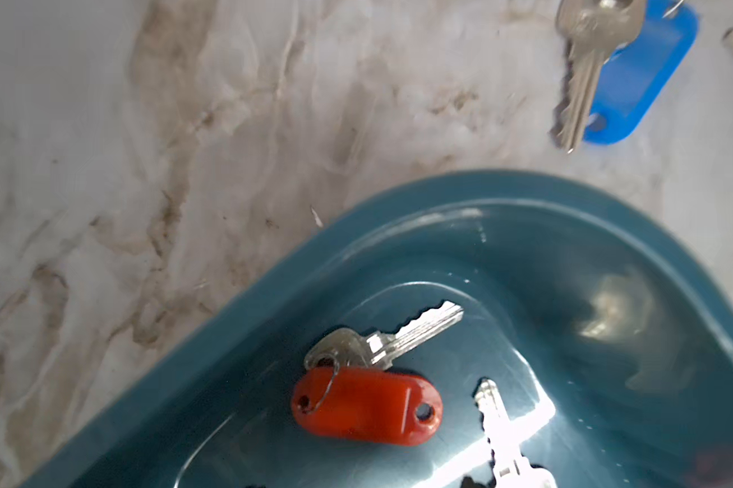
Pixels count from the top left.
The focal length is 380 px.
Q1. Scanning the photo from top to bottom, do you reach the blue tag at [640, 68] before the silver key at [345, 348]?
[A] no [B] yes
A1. B

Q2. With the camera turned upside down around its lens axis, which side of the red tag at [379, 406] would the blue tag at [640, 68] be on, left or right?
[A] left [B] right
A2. A

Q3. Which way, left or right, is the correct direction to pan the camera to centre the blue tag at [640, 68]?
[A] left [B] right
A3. B

